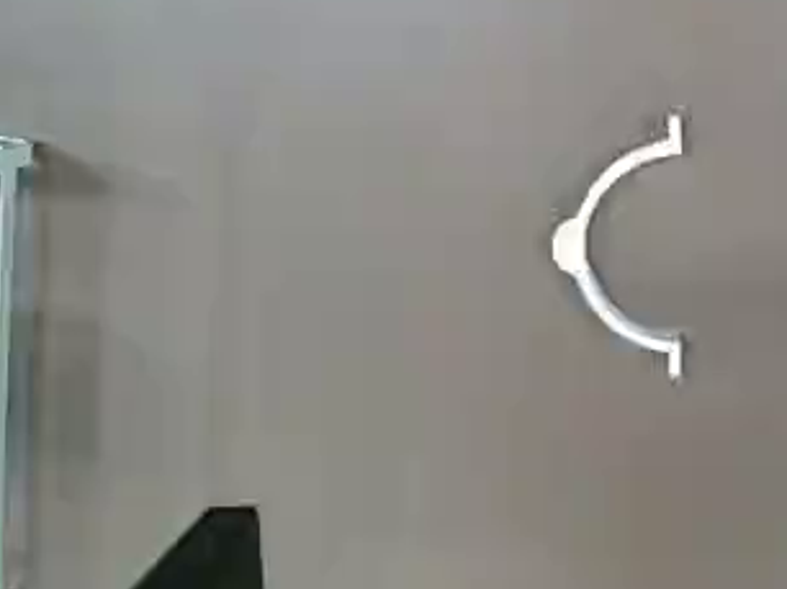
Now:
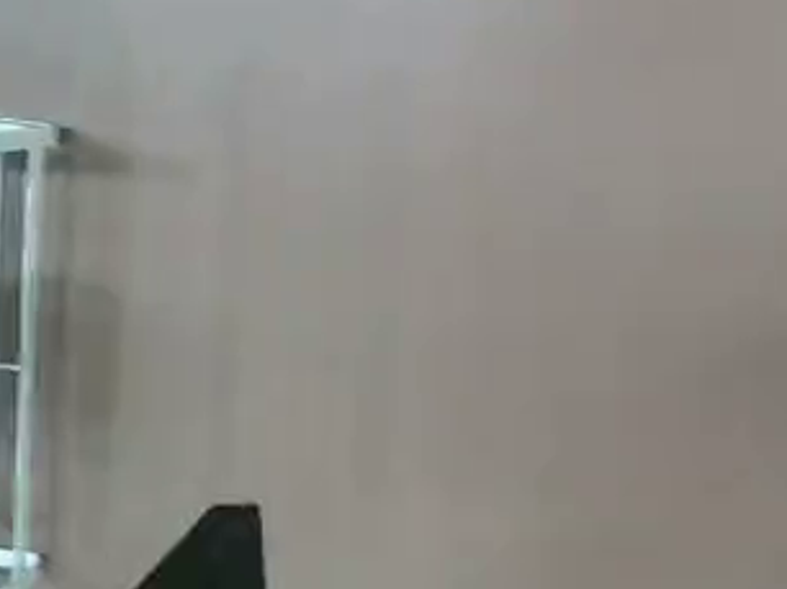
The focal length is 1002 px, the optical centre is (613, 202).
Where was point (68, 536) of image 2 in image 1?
[45, 576]
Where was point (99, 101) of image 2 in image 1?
[75, 117]
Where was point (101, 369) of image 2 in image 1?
[79, 404]
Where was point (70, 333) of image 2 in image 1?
[46, 365]
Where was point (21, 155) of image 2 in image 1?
out of view
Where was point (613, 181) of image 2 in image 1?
[638, 216]
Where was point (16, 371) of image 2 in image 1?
out of view
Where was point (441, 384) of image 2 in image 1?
[447, 427]
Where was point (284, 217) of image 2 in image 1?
[278, 247]
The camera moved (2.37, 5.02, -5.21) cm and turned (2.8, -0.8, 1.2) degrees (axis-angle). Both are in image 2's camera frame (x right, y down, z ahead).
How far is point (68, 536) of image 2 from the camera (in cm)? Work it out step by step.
In image 1: (45, 576)
Lens distortion: too large to triangulate
Estimated depth ~ 67.8 cm
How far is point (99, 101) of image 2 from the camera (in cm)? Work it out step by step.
In image 1: (75, 117)
Lens distortion: small
Without the rotation = (75, 117) rotated by (-2.8, 0.8, -1.2) degrees = (93, 178)
Shift in y = 178 - 101 = 77 px
Pixels from centre = 178 - 202 = -24 px
Depth = (focal length * move down - pixels from centre * move ahead) / shift = (1002 * 5.02 - (-24) * (-5.21)) / 77 = (5030.04 - 125.04) / 77 = 4905 / 77 = 63.7 cm
